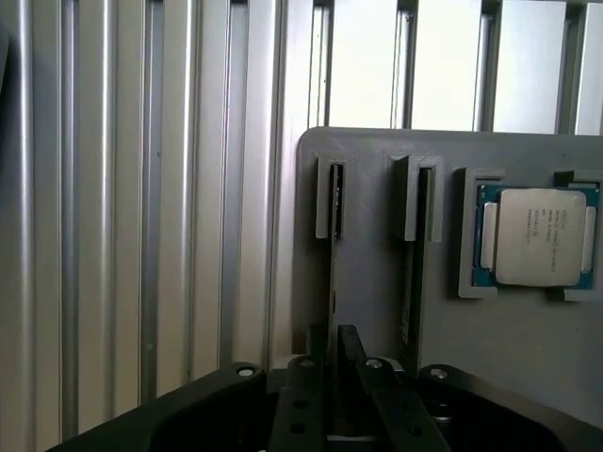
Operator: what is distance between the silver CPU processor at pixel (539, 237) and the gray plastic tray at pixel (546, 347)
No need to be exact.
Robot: about 2 in
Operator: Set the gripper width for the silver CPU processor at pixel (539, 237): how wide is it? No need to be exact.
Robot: about 2 in
